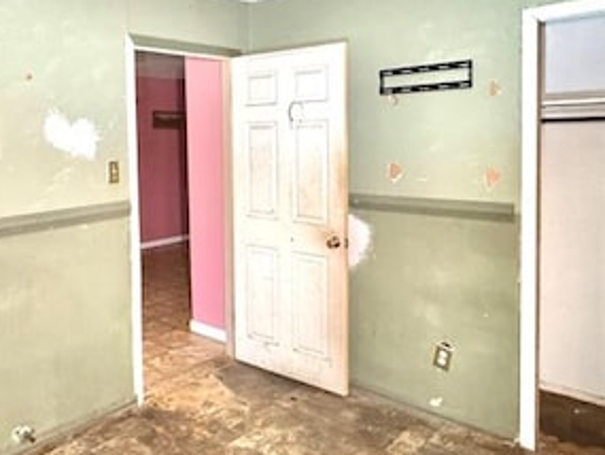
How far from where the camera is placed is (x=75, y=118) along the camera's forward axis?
242 cm

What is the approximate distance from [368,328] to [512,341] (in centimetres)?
75

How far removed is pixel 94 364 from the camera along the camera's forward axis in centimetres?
270

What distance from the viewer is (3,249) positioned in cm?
221

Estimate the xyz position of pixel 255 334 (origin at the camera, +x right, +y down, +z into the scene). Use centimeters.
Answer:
(-35, 67, 349)

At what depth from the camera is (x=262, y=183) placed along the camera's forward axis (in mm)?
3270

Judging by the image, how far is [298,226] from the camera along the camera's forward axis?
3176 millimetres

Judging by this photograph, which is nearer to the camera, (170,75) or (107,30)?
(107,30)

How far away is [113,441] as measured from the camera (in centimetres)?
260

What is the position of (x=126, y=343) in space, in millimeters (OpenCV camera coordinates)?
(-1000, 626, 2861)

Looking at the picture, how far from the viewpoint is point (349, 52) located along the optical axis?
299cm

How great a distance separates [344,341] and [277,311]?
47 centimetres

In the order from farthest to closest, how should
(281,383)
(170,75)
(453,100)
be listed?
1. (170,75)
2. (281,383)
3. (453,100)

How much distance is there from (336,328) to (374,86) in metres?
1.37

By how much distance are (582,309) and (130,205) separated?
255cm

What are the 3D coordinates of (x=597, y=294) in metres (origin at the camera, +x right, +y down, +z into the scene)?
(1.52, 0.32, 3.23)

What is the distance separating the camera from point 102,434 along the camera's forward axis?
8.67 feet

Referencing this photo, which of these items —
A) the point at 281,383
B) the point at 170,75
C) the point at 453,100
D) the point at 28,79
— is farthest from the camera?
the point at 170,75

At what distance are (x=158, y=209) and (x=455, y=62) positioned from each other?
499 centimetres

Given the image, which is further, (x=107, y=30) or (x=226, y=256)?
(x=226, y=256)

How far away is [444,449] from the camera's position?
2.78 m

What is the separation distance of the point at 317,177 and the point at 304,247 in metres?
0.43

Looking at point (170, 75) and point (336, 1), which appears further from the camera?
point (170, 75)
